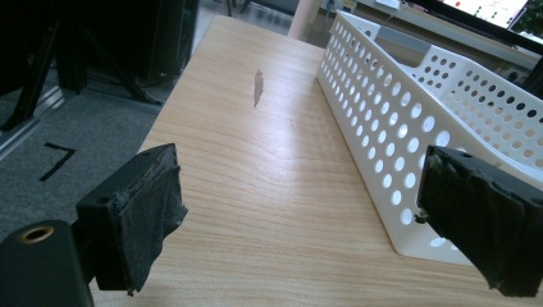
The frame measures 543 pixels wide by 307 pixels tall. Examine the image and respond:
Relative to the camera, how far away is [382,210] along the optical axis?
0.187m

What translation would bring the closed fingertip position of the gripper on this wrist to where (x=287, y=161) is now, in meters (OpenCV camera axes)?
(0.002, -0.001, 0.092)

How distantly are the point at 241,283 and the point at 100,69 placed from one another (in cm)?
136.7

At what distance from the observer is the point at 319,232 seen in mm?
163

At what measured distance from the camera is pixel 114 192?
0.064 meters

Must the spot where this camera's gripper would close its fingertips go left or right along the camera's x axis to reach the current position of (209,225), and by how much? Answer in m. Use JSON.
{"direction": "left", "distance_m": 0.041}

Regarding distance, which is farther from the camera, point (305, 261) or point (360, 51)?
point (360, 51)

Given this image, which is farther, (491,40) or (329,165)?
(491,40)

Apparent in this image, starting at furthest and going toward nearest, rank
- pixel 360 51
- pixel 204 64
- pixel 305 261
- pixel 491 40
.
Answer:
pixel 491 40, pixel 204 64, pixel 360 51, pixel 305 261

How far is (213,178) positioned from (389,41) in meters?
0.310

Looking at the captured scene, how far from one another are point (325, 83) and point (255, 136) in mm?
148

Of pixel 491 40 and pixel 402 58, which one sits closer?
pixel 402 58

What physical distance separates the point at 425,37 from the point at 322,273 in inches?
65.26

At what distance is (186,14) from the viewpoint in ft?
4.319

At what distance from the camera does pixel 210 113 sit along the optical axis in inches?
8.76

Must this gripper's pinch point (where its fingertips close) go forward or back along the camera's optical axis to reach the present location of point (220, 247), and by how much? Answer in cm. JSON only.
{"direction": "forward", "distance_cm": 2.1}

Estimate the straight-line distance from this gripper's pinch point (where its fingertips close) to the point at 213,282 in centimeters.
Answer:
6.1

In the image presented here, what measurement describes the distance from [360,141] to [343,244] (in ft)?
0.318

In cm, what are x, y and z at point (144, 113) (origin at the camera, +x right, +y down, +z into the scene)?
(-54.2, -17.3, 117.8)

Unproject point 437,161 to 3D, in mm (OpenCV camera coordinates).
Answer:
(55, 3, 92)

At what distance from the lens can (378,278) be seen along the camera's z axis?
15.1 centimetres

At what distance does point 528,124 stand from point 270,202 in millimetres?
301

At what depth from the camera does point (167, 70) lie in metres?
1.310

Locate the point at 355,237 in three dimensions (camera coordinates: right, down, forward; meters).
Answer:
(0.051, 0.051, 0.169)

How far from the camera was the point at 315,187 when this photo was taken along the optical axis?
193 mm

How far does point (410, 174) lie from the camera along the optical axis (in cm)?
16.8

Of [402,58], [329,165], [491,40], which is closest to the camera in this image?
[329,165]
